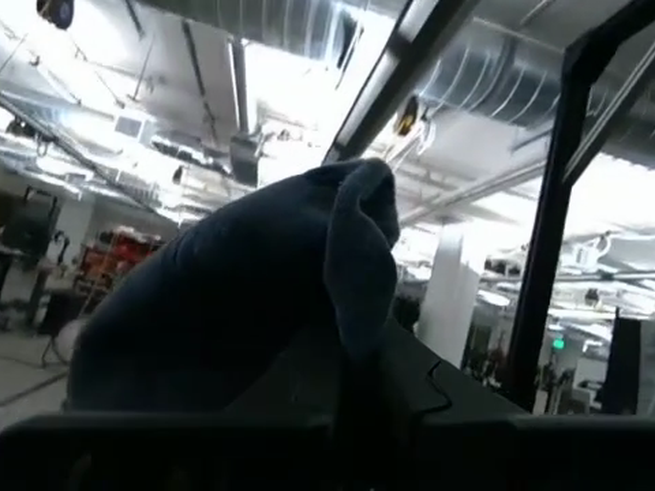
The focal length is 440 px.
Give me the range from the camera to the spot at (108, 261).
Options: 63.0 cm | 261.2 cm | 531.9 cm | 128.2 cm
531.9 cm
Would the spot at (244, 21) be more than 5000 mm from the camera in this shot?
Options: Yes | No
No
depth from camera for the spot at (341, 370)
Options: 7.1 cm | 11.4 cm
7.1 cm
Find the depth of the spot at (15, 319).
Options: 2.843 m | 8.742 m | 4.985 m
4.985 m
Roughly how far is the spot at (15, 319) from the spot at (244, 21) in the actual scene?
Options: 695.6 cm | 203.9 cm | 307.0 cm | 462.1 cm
462.1 cm
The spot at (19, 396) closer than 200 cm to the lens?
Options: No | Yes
No
